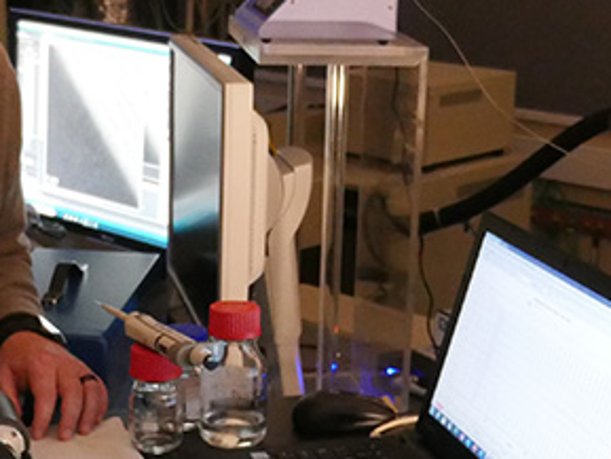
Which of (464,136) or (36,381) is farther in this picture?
(464,136)

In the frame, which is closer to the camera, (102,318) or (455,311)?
(455,311)

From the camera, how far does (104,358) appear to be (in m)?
2.01

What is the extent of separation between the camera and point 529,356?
4.23ft

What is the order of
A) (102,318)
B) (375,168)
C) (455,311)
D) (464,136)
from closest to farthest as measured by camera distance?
1. (455,311)
2. (375,168)
3. (102,318)
4. (464,136)

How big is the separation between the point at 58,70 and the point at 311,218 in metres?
0.59

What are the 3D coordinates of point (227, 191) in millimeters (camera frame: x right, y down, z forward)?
(-73, -36, 1458)

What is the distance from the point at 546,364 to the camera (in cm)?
126

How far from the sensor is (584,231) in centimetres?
316

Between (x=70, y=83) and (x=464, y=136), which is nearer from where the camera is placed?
(x=70, y=83)

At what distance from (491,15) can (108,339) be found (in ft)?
4.66

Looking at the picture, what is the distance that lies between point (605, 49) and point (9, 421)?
1910 millimetres

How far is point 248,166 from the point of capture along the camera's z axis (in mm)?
1462

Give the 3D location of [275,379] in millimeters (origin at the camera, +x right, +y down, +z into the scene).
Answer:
(-32, 164, 1691)

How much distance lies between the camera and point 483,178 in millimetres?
2930

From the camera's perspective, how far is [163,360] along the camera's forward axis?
146cm

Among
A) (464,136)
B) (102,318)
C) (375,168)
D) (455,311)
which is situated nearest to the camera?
(455,311)

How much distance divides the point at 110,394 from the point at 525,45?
5.05 ft

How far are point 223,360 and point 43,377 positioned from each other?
19 cm

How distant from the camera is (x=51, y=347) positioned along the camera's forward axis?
161 centimetres

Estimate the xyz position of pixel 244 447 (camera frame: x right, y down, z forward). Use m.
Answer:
(-0.06, 0.21, 1.47)

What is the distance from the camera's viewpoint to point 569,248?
3204mm

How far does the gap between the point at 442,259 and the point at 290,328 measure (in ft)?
4.88
